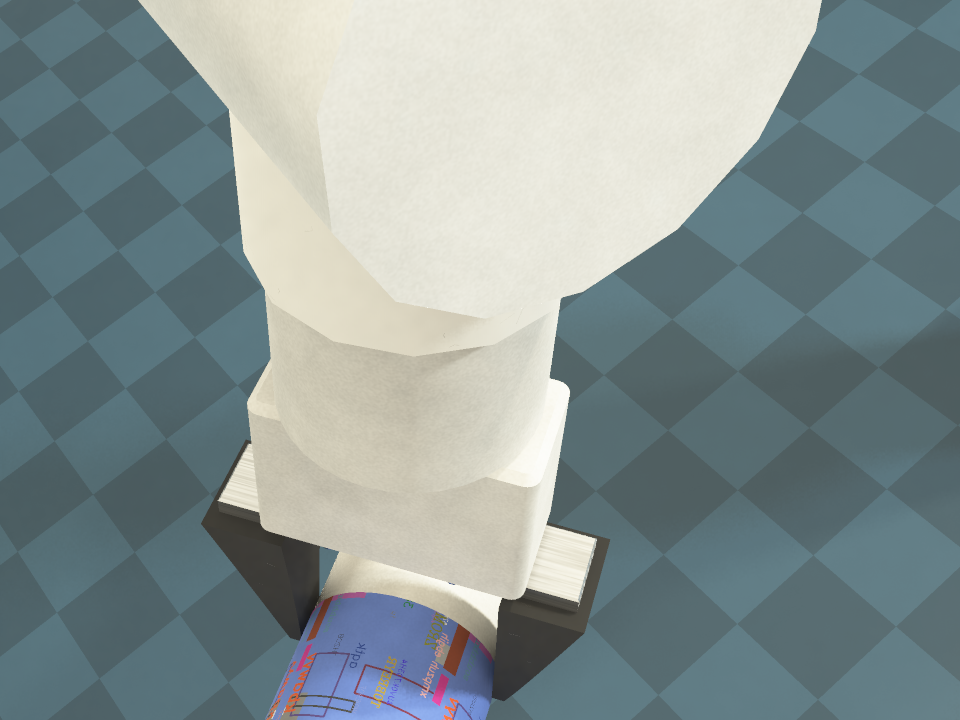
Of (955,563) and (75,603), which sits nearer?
(955,563)

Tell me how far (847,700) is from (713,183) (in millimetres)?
446

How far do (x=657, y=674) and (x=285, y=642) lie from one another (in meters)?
0.194

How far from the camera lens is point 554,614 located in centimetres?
34.4

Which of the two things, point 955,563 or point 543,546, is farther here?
point 955,563

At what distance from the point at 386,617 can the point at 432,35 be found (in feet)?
0.771

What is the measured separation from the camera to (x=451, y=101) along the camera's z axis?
18.5cm

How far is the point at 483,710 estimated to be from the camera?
387 millimetres

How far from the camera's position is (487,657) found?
0.390m

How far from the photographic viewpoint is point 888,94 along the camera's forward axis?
2.689ft

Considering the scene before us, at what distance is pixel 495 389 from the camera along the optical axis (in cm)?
27.4

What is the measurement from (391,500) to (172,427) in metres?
0.498

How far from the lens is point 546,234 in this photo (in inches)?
8.47

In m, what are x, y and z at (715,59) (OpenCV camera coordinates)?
(0.037, -0.048, 0.211)

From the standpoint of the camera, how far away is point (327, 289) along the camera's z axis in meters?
0.245

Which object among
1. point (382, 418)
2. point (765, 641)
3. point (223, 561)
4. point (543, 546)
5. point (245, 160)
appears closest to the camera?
point (245, 160)

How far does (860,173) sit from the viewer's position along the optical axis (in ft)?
2.590

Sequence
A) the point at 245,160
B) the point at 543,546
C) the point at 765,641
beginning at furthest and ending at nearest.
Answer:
the point at 765,641
the point at 543,546
the point at 245,160

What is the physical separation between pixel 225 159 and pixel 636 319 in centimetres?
32.6

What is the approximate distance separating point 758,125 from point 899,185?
58.8cm

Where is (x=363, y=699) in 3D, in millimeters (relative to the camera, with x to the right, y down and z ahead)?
(-32, 92, 361)

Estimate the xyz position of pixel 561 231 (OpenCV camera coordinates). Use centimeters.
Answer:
(1.3, -2.1, 21.7)
